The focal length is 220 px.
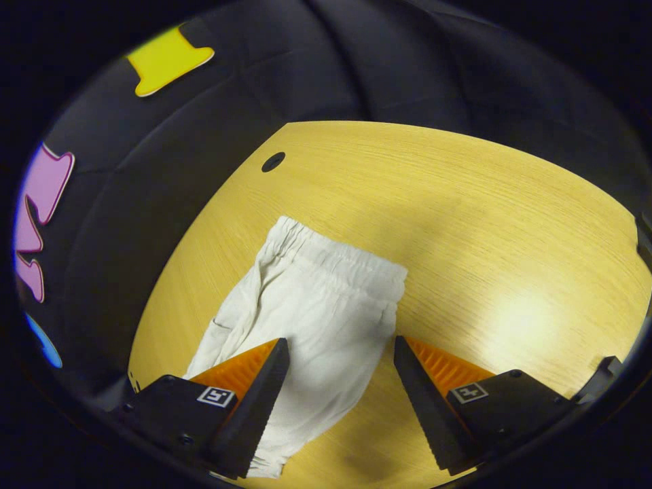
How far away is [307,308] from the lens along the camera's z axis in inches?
7.20

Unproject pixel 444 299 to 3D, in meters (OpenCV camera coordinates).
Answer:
(0.087, 0.046, 0.138)

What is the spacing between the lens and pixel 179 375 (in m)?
0.230

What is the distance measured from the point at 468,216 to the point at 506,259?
2.11 inches

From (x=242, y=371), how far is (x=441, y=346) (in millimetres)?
130

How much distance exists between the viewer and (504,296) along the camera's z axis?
113mm

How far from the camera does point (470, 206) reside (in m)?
0.159

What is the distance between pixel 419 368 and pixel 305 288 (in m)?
0.130

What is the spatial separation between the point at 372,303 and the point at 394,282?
0.025 m

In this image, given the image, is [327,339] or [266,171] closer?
[327,339]

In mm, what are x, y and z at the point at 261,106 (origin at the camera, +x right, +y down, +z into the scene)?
(-163, -386, 416)

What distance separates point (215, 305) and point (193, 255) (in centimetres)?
17.3

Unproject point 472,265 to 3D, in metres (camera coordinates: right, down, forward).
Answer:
(0.111, 0.018, 0.138)

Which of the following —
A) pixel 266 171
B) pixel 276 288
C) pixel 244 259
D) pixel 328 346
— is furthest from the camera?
pixel 266 171

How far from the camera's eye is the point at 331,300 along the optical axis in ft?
0.579

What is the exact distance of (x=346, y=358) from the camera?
142 millimetres

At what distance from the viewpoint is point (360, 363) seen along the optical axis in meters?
0.137

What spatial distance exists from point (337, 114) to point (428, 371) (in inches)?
25.39

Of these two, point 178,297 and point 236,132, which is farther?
point 236,132

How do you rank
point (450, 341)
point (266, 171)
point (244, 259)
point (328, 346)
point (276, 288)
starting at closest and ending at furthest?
point (450, 341) < point (328, 346) < point (276, 288) < point (244, 259) < point (266, 171)

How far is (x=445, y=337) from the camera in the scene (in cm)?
12.3

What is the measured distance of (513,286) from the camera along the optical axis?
112 millimetres

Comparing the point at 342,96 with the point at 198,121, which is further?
the point at 342,96
